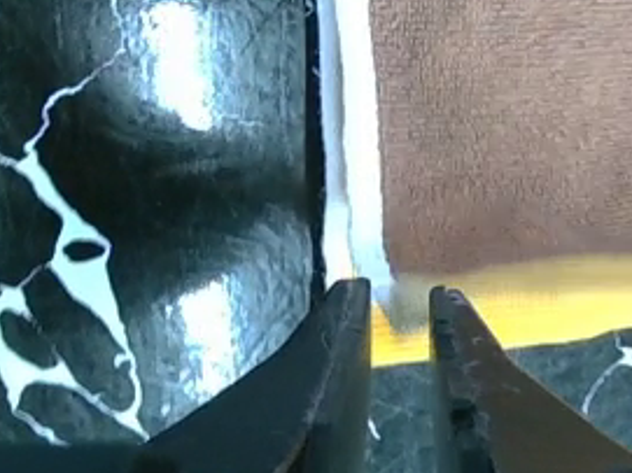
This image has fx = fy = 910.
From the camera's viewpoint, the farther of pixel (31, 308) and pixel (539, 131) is pixel (539, 131).
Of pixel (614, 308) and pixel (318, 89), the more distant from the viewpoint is pixel (614, 308).
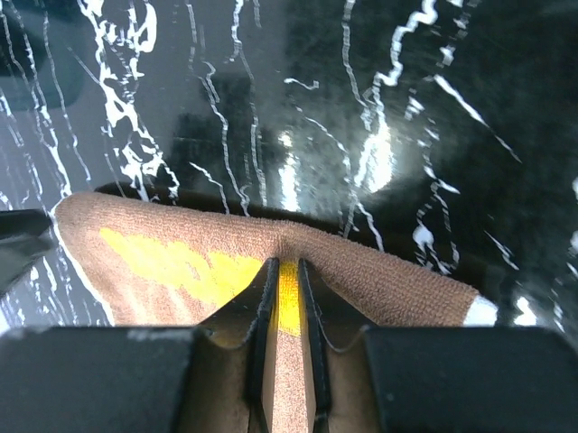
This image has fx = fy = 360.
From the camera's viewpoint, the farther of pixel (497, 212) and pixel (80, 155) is pixel (80, 155).
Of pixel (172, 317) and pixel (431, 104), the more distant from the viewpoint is pixel (172, 317).
